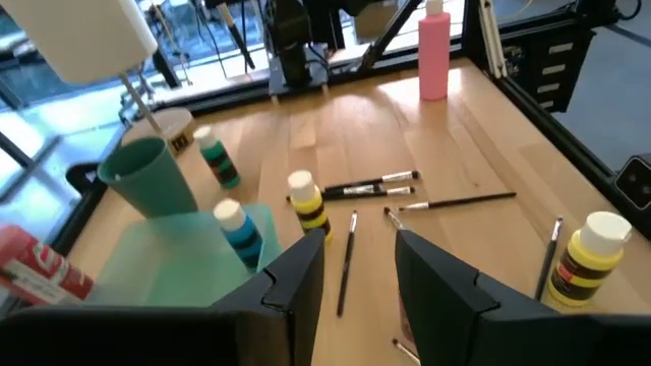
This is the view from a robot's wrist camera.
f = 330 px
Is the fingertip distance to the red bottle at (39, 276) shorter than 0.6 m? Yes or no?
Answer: yes
